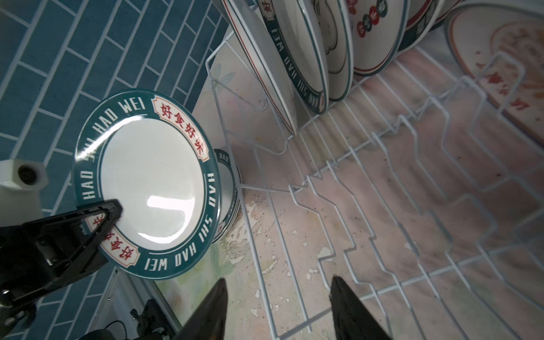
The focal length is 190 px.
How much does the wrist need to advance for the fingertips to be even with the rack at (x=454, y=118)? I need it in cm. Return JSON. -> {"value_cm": 16.7}
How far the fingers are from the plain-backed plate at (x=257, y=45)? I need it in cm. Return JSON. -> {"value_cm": 18.4}
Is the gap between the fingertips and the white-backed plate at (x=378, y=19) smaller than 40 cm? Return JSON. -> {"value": true}
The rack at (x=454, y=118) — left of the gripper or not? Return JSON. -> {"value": false}
